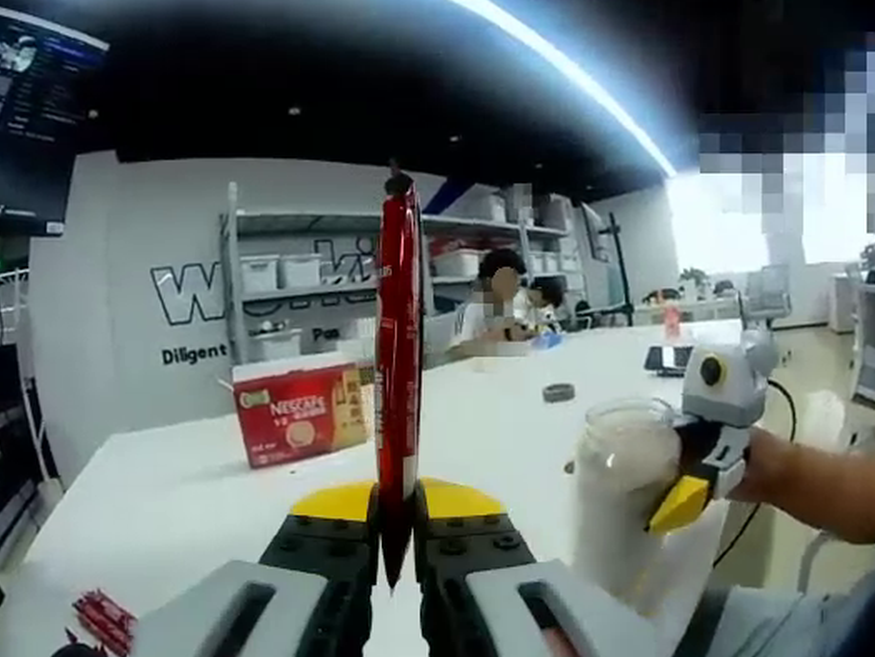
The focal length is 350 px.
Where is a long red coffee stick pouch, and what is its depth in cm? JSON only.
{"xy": [399, 331], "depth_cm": 10.5}
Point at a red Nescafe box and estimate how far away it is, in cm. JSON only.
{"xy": [299, 414], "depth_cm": 61.9}
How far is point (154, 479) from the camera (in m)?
0.494
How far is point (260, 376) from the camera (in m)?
0.602
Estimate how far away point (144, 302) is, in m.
2.127
